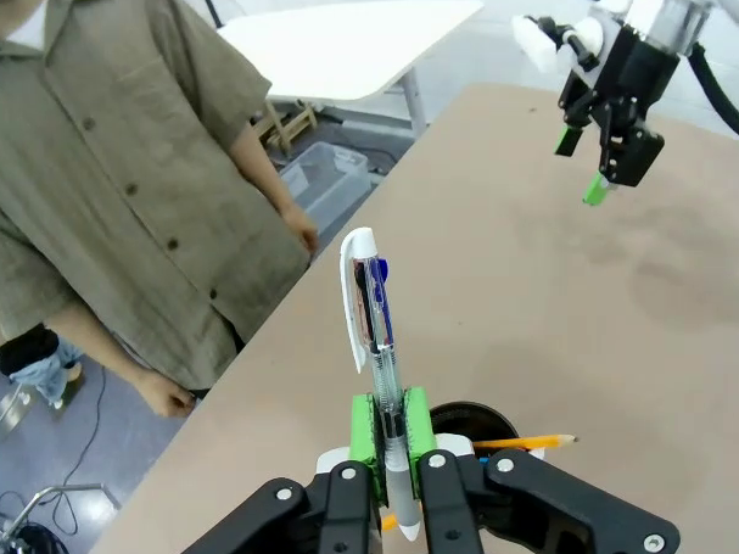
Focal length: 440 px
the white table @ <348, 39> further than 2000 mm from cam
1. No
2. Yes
1. No
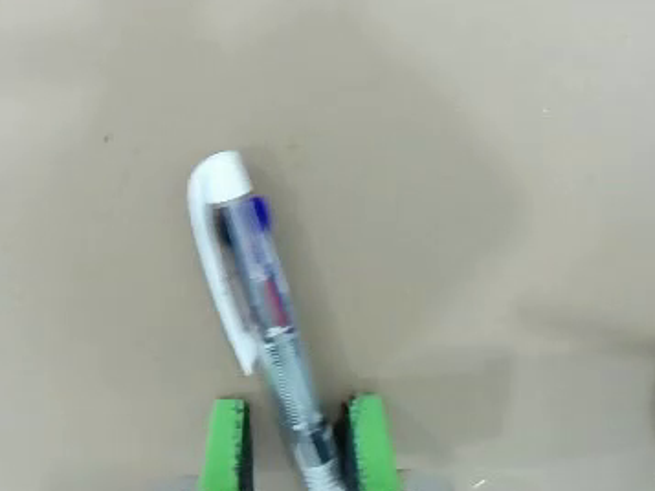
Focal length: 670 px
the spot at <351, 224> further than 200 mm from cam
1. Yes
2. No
2. No
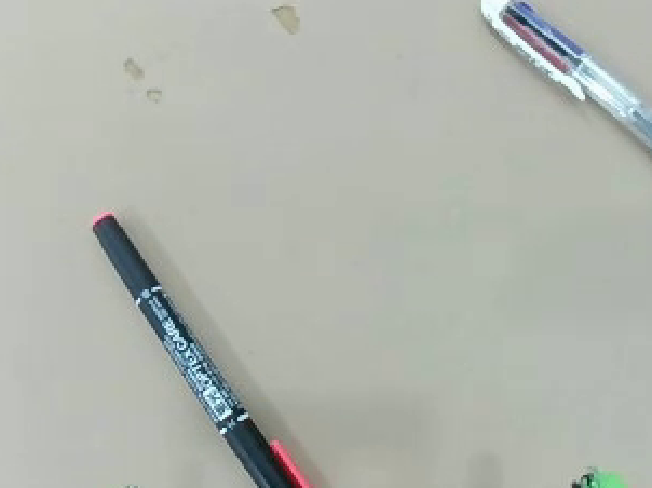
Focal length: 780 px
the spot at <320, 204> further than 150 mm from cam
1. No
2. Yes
2. Yes
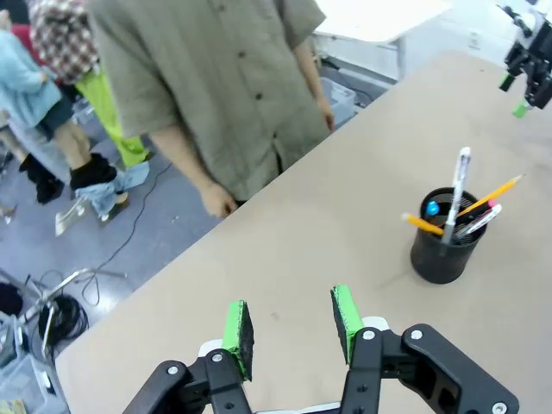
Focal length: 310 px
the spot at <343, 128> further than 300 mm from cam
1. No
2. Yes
2. Yes
